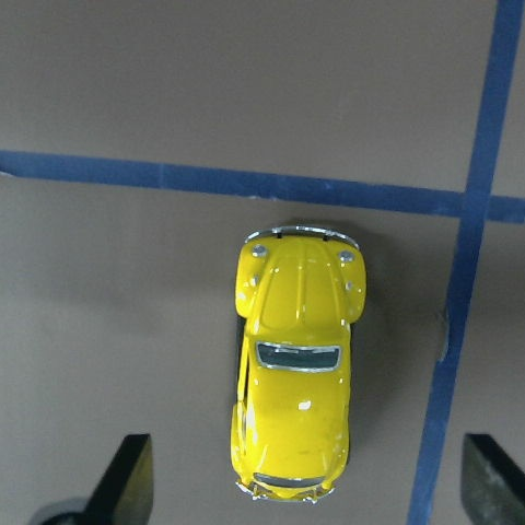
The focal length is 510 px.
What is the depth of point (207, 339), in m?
0.210
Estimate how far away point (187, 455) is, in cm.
22.1
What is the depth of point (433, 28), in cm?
18.3
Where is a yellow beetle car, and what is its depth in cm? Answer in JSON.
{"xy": [301, 273], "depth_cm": 17.8}
